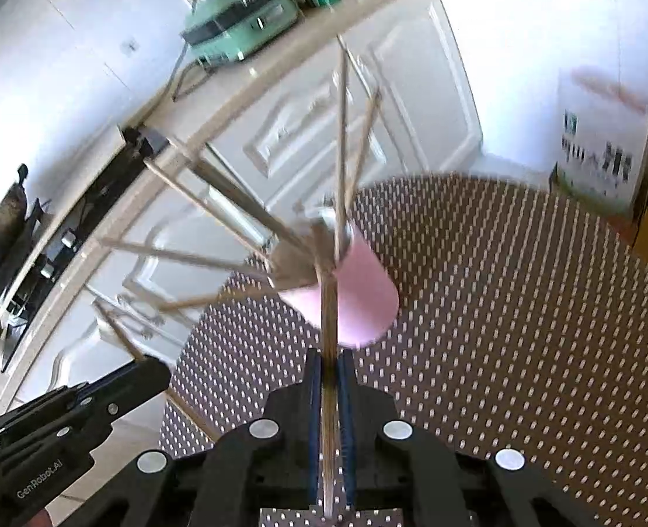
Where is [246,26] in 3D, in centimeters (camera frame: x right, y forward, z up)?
(-18.6, 71.0, 56.4)

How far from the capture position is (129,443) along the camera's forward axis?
2.948ft

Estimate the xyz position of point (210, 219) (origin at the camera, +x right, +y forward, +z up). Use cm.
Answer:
(-25.0, 76.5, 9.8)

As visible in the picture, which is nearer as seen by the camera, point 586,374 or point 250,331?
point 586,374

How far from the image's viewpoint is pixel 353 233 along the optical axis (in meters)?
0.270

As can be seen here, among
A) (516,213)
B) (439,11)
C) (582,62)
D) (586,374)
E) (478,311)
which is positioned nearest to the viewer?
(586,374)

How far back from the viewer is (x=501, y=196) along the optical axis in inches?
13.49

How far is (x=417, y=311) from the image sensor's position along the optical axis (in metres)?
0.323

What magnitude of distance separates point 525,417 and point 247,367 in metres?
0.284

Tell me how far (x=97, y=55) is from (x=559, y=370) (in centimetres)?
131.8

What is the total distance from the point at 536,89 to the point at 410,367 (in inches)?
38.30

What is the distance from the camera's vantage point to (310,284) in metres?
0.255

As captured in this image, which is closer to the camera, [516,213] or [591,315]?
[591,315]

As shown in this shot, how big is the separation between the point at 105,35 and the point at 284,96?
70.9 centimetres

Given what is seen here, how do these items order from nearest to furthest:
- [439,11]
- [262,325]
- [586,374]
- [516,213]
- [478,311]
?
[586,374] < [478,311] < [516,213] < [262,325] < [439,11]

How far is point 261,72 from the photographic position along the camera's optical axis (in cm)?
68.5

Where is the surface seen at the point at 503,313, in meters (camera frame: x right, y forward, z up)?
(0.154, 0.281, -0.042)

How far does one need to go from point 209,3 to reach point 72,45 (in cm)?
51.0

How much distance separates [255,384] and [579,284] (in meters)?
0.332

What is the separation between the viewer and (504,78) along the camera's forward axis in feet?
2.953

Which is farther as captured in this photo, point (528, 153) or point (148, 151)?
point (528, 153)

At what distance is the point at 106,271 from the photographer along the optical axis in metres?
0.664

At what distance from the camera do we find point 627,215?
0.689 m
